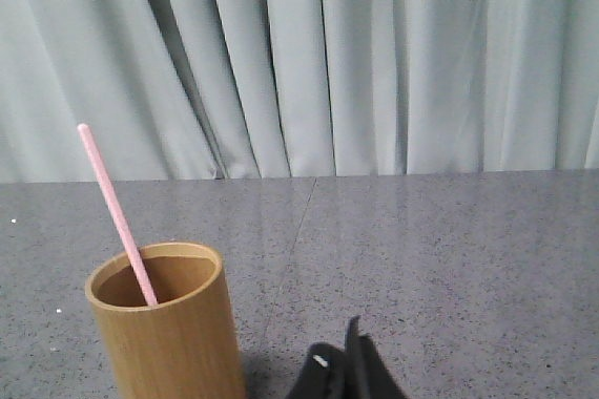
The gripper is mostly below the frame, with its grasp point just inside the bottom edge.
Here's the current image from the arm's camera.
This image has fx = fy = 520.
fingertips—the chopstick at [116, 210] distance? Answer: 27.4 cm
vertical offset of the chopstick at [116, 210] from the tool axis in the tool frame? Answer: down by 3.1 cm
